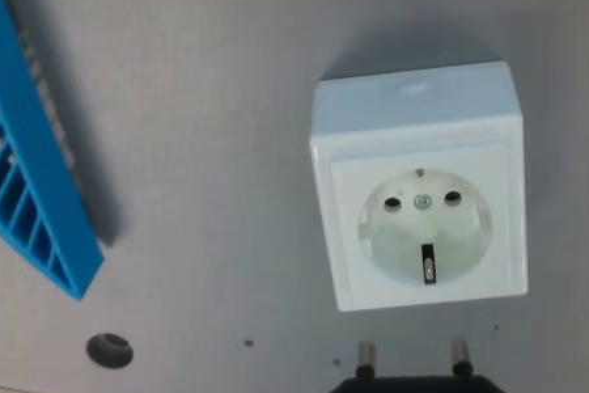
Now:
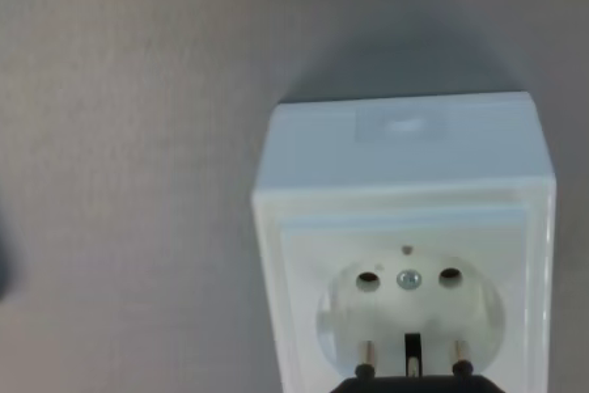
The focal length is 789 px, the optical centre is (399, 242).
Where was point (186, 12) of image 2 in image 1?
[250, 15]
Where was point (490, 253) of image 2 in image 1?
[479, 172]
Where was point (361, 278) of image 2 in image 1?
[388, 203]
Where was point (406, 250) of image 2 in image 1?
[419, 173]
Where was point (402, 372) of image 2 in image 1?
[421, 274]
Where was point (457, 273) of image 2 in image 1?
[458, 195]
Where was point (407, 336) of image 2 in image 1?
[423, 246]
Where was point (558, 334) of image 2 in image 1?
[541, 253]
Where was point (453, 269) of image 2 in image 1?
[454, 192]
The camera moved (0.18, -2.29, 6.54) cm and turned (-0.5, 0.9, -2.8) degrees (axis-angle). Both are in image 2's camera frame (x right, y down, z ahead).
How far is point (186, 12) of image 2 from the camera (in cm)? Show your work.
Match in image 1: (250, 15)
Lens distortion: small
Without the rotation = (250, 15) rotated by (0.5, -0.9, 2.8) degrees = (248, -1)
Disparity in x = 248 − 186 = 62 px
Pixels from centre = 248 − 399 = -151 px
Depth = (focal length × move right − pixels from centre × move ahead) ÷ disparity = (789 × 0.18 − (-151) × 6.54) ÷ 62 = (142.02 − (-987.54)) ÷ 62 = 1129.56 ÷ 62 = 18.2 cm
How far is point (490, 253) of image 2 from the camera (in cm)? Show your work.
Match in image 1: (479, 172)
Lens distortion: small
Without the rotation = (479, 172) rotated by (0.5, -0.9, 2.8) degrees = (470, 169)
Disparity in y = 169 − 253 = -84 px
Pixels from centre = 169 − 242 = -73 px
Depth = (focal length × move down − pixels from centre × move ahead) ÷ disparity = (789 × (-2.29) − (-73) × 6.54) ÷ (-84) = (-1806.81 − (-477.42)) ÷ (-84) = -1329.39 ÷ (-84) = 15.8 cm
